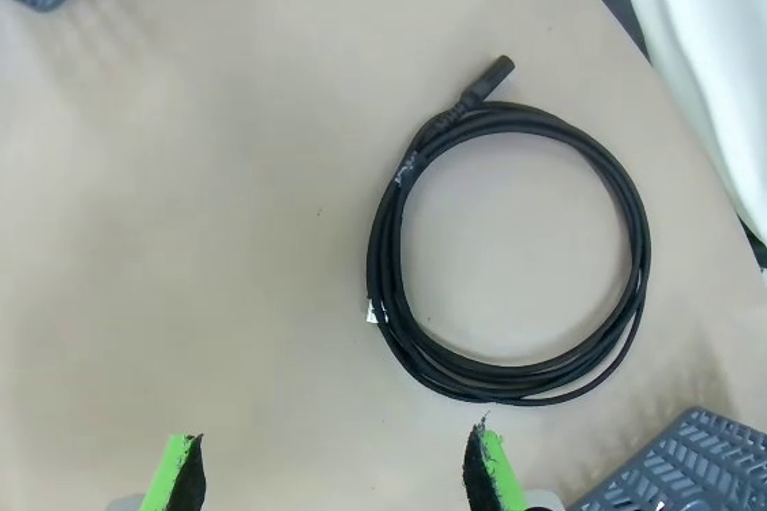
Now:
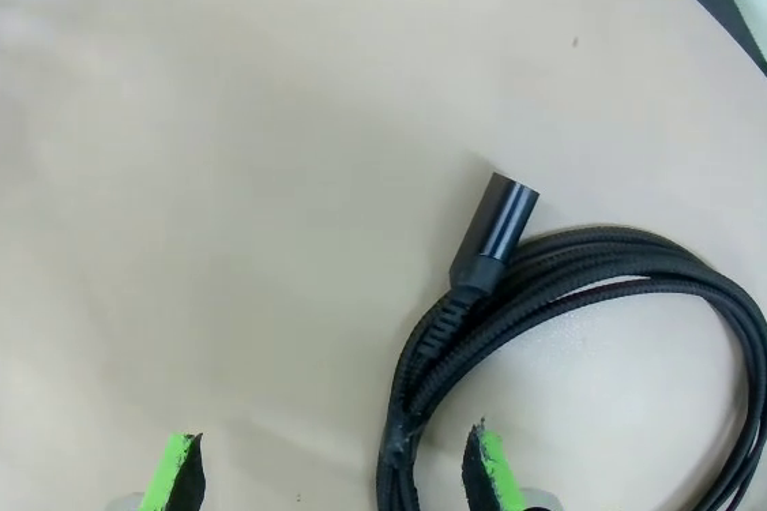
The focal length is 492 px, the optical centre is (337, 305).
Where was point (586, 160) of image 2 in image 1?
[543, 78]
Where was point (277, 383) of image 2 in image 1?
[345, 124]
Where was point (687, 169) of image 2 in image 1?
[599, 106]
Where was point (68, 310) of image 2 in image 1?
[237, 46]
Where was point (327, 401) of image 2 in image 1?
[369, 145]
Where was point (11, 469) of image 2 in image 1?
[104, 145]
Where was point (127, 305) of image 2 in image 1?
[278, 55]
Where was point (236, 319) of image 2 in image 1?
[339, 82]
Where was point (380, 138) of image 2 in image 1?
[447, 29]
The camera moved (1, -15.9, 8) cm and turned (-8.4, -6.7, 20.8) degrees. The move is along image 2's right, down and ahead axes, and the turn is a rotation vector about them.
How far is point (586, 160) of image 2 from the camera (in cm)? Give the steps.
Same point in image 1: (543, 78)
Lens distortion: too large to triangulate
Depth ≈ 12.9 cm
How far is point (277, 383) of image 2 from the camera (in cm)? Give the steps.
Same point in image 1: (345, 124)
Lens distortion: too large to triangulate
Depth ≈ 15.8 cm
